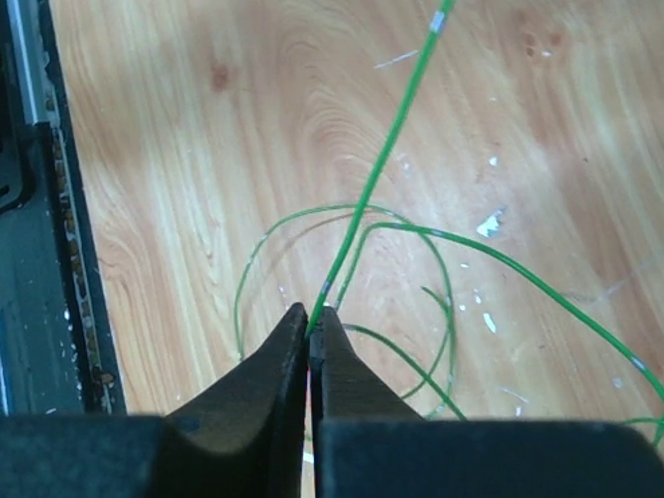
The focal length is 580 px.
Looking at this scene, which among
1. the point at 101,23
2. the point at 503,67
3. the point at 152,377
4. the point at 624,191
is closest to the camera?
the point at 624,191

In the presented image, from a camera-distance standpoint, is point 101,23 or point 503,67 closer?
point 503,67

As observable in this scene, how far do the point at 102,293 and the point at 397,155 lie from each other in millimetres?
202

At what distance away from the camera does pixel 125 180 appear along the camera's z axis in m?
0.350

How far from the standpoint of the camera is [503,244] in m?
0.249

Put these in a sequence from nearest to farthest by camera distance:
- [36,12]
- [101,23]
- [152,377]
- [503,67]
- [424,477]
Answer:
[424,477] → [503,67] → [152,377] → [101,23] → [36,12]

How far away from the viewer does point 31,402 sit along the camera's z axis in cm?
36.4

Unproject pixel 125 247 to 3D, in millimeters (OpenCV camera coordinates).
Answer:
(-123, -1, 344)

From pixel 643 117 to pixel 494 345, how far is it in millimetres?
111

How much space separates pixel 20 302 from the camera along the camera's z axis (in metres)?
0.376

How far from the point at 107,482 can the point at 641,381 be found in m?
0.234

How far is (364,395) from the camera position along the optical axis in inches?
3.45

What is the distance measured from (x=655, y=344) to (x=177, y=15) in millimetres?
307

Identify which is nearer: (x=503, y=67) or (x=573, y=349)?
(x=573, y=349)

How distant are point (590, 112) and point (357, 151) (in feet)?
0.348

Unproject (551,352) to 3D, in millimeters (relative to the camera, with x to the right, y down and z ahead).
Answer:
(91, 42, 236)

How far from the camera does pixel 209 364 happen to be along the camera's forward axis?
0.310m

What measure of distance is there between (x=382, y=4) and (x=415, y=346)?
6.62 inches

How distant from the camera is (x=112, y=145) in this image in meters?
0.358

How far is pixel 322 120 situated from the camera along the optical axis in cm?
29.4

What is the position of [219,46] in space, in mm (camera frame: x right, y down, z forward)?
(-64, -116, 328)

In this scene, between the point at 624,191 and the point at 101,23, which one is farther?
the point at 101,23

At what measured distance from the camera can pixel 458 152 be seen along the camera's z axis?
26.2cm
